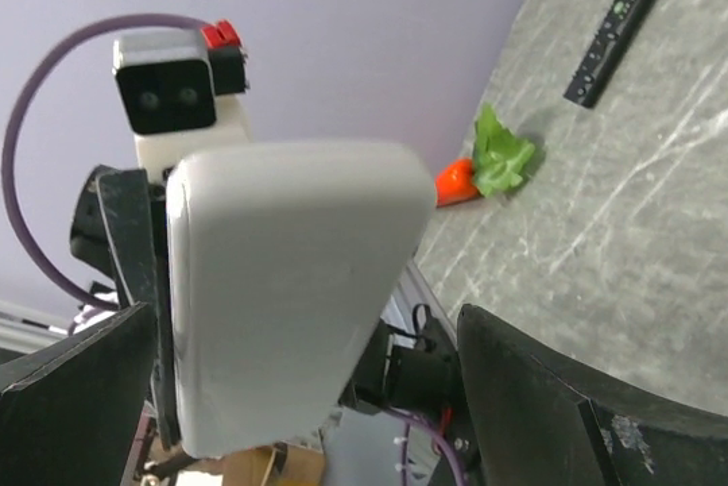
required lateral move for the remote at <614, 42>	right
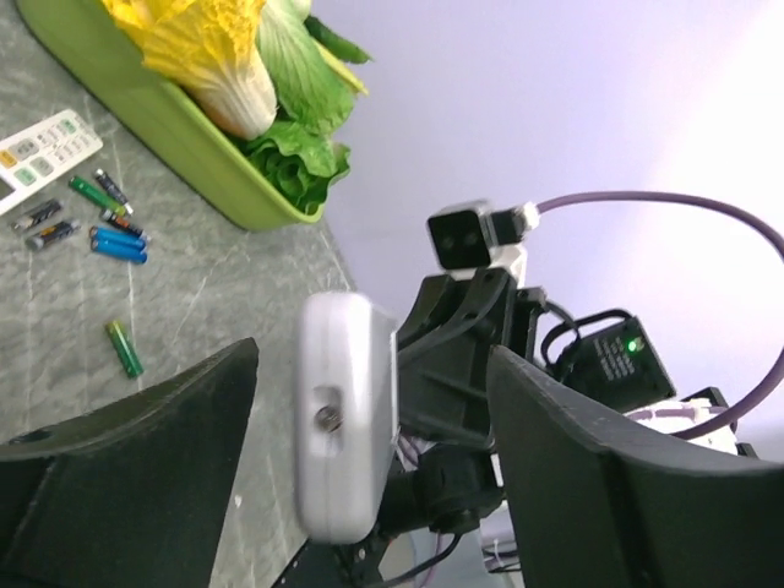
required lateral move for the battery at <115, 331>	left
